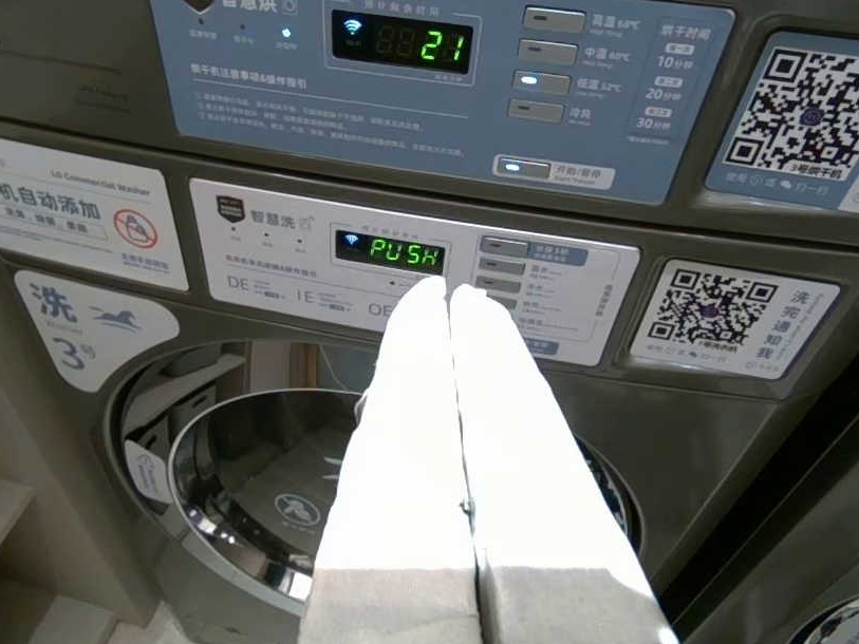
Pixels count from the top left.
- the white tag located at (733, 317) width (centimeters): 10
